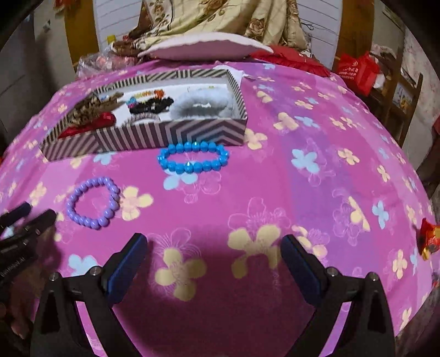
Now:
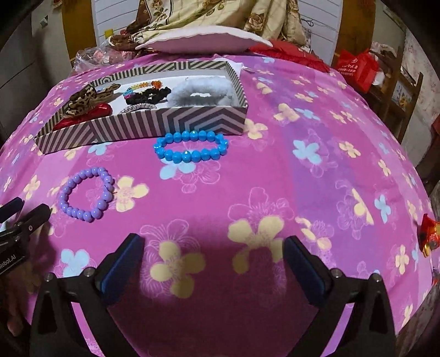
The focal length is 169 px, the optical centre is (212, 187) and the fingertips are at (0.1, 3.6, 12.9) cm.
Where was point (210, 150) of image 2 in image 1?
[211, 161]
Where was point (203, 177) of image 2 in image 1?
[205, 188]
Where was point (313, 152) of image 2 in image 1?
[311, 161]
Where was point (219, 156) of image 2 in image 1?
[220, 167]
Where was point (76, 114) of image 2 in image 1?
[81, 122]
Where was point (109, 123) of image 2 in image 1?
[114, 134]
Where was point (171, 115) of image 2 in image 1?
[173, 127]
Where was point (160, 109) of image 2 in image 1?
[163, 122]
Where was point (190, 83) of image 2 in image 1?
[191, 95]
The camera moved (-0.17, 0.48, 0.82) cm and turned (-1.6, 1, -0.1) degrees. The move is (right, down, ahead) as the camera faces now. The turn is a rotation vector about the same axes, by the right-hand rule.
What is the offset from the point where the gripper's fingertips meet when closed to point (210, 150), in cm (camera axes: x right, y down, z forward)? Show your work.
Match in image 1: (211, 161)
Lens distortion: small
With the camera's turn undone = (211, 161) rotated by (1.6, -1, 0.1) degrees = (208, 156)
Disparity in y = 156 − 150 = 6 px, too small to triangulate
Depth ≈ 15.8 cm
Right of the camera = (x − centre x) × depth / focal length = (210 − 212) × 15.8 / 169 = -0.2 cm
Down from the camera = (y − centre y) × depth / focal length = (150 − 187) × 15.8 / 169 = -3.5 cm
From the fingertips = (right, down, depth) − fingertips = (-0.2, -3.5, 15.8) − (0.1, 3.6, 12.9) = (-0.3, -7.1, 2.9) cm
Between the fingers? no
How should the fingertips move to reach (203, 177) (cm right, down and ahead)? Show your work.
Match in image 1: (205, 188)
Lens distortion: small
With the camera's turn undone = (205, 188) rotated by (1.6, -1, 0.1) degrees = (202, 183)
Disparity in y = 183 − 177 = 6 px, too small to triangulate
Depth ≈ 14.7 cm
Right of the camera = (x − centre x) × depth / focal length = (203 − 212) × 14.7 / 169 = -0.8 cm
Down from the camera = (y − centre y) × depth / focal length = (177 − 187) × 14.7 / 169 = -0.9 cm
From the fingertips = (right, down, depth) − fingertips = (-0.8, -0.9, 14.7) − (0.1, 3.6, 12.9) = (-0.9, -4.5, 1.8) cm
Between the fingers? no
